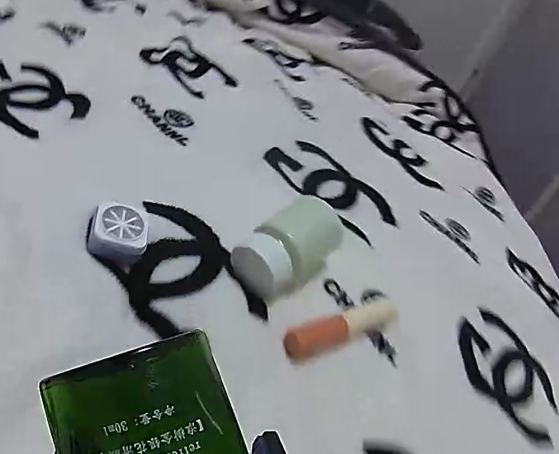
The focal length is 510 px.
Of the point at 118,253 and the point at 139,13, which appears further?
the point at 139,13

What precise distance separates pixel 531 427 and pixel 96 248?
0.330 metres

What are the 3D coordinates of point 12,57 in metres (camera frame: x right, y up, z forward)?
(-0.228, 0.165, 0.398)

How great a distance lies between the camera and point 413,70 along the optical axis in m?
0.750

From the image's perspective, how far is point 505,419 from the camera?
0.323 meters

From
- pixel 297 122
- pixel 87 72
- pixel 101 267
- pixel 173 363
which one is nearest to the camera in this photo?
pixel 173 363

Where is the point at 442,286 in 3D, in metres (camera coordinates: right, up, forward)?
(0.133, -0.043, 0.397)

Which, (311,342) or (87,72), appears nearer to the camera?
(311,342)

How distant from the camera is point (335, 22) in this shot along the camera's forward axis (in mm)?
744

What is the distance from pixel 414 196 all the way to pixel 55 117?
1.102ft

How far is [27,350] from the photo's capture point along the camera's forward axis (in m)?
0.206

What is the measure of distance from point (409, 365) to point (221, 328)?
131mm

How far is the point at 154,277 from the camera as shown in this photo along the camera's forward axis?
27.6 cm

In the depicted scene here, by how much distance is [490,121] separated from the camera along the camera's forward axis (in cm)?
232.8

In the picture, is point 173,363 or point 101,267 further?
point 101,267

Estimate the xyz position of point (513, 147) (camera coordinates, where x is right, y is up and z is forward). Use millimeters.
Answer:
(1092, 405, 2167)

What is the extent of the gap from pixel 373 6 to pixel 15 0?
5.593 ft

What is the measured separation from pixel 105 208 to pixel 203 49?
1.117 ft

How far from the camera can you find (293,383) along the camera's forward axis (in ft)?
0.868

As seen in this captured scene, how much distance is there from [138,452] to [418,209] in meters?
0.430

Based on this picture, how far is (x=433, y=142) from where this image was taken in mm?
658

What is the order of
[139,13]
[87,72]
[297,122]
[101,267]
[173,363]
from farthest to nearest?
[139,13], [297,122], [87,72], [101,267], [173,363]

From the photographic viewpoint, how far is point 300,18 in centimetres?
73.1
